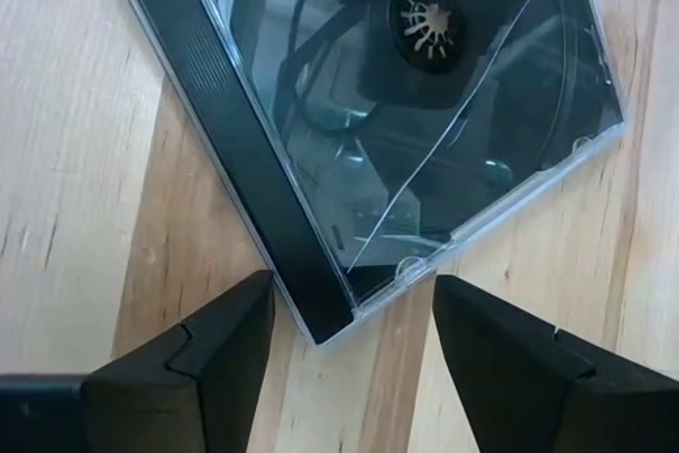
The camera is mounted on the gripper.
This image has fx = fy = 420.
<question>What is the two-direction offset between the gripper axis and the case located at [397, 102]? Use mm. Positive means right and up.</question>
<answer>[9, 47]</answer>
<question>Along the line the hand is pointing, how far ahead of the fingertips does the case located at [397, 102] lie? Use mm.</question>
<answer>20</answer>
